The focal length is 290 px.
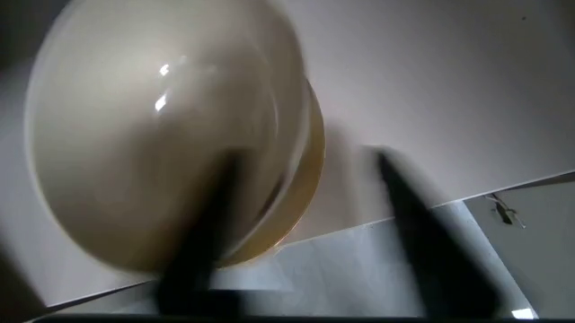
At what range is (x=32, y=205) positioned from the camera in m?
0.216

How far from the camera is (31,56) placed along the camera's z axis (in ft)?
0.808

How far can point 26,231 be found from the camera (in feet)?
0.703

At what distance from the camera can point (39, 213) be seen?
21.3cm

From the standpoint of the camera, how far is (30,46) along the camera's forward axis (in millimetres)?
250

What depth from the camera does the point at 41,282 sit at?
0.673 ft
